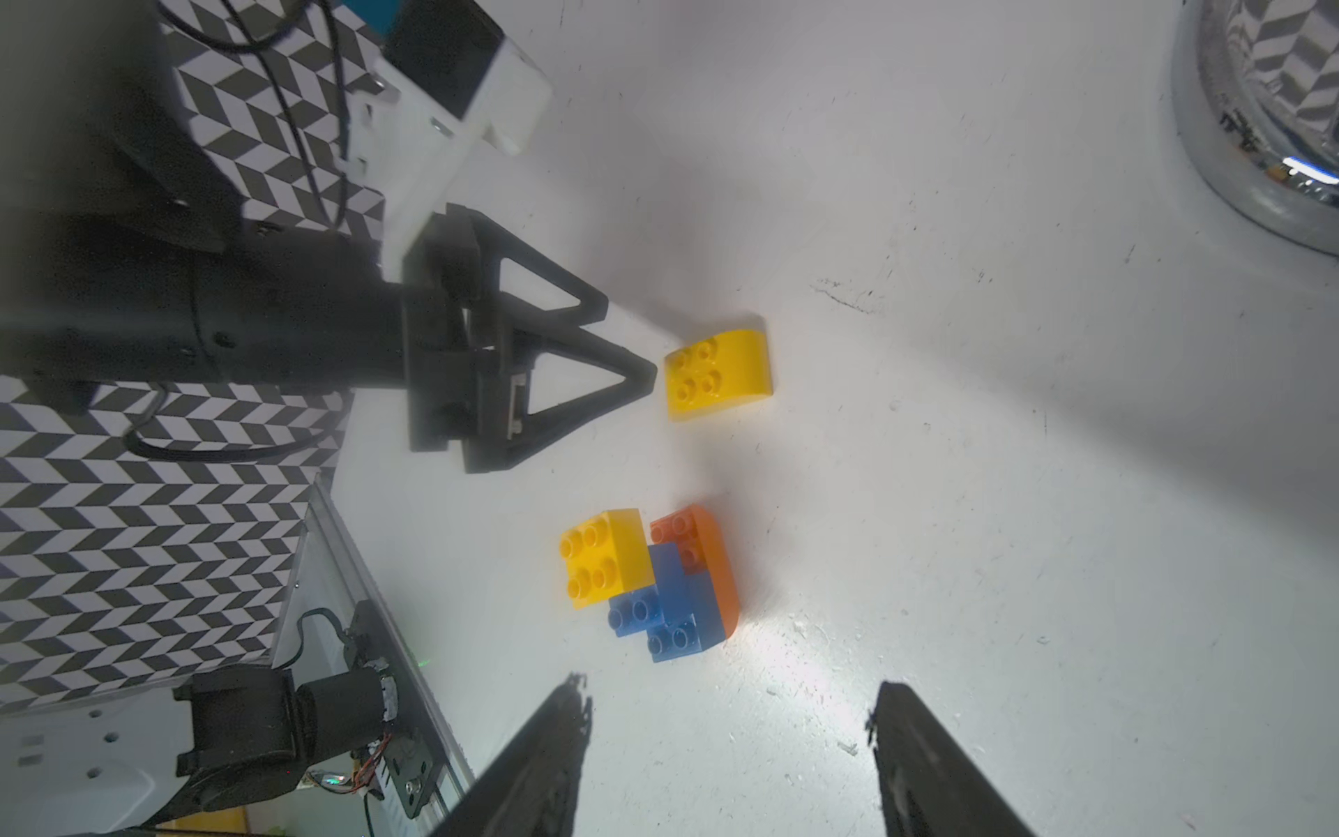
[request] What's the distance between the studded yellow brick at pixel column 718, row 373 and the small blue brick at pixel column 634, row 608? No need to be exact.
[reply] 11 cm
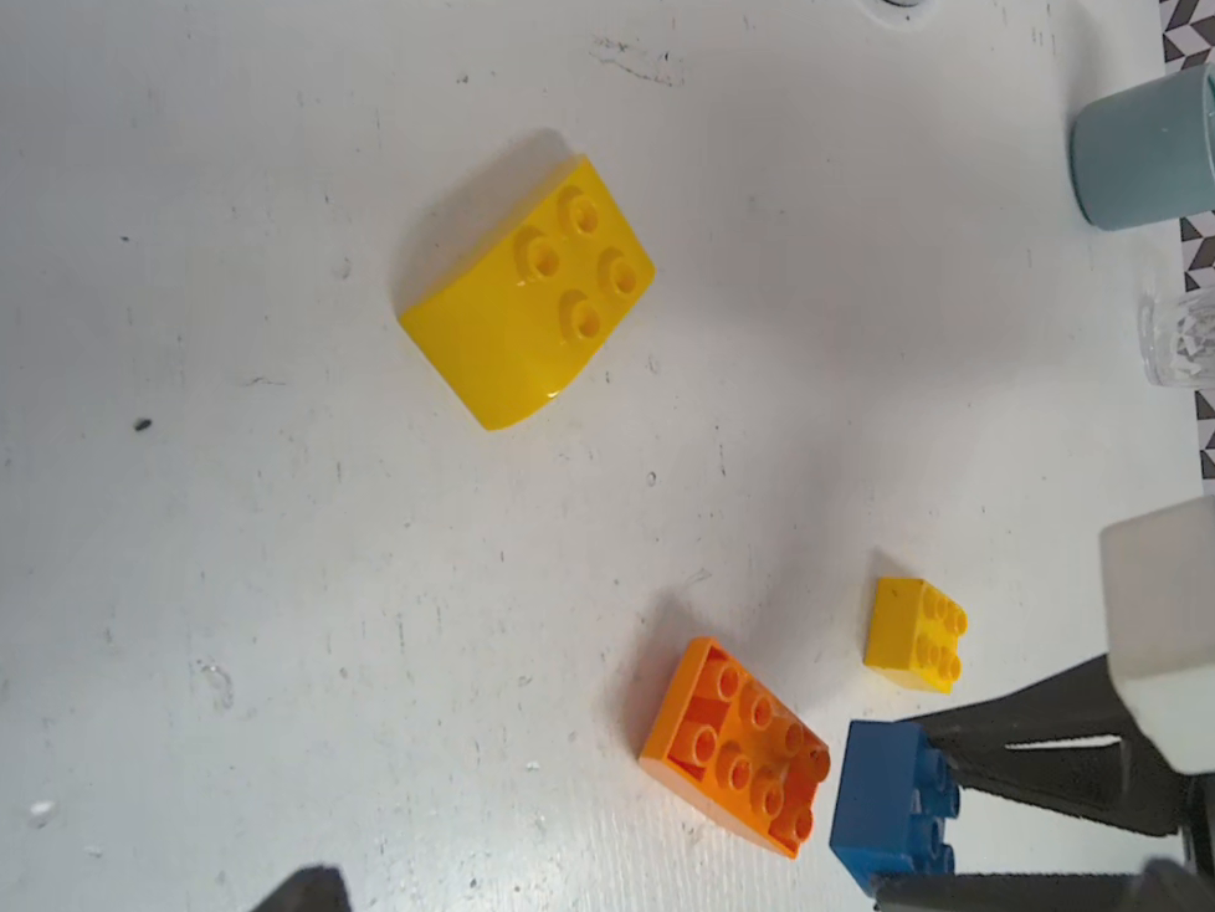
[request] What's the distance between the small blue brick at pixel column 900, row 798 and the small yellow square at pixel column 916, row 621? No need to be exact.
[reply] 9 cm
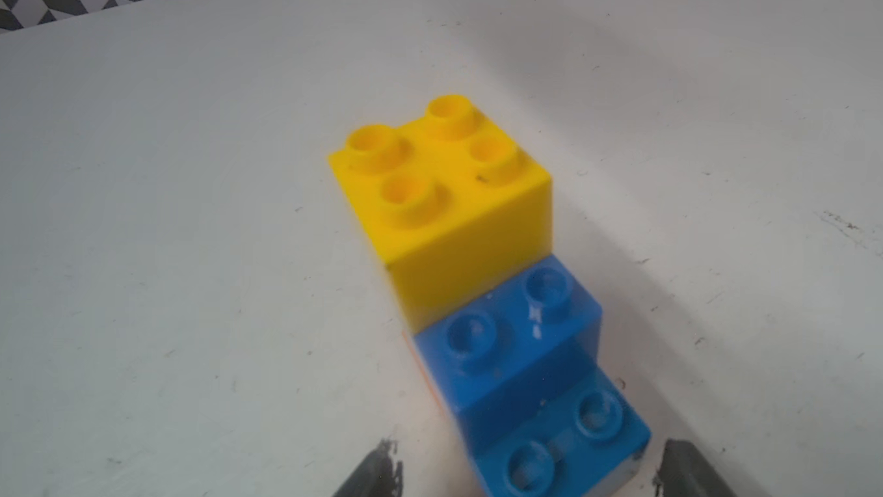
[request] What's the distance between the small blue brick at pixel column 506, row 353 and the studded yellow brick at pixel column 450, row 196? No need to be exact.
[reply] 3 cm
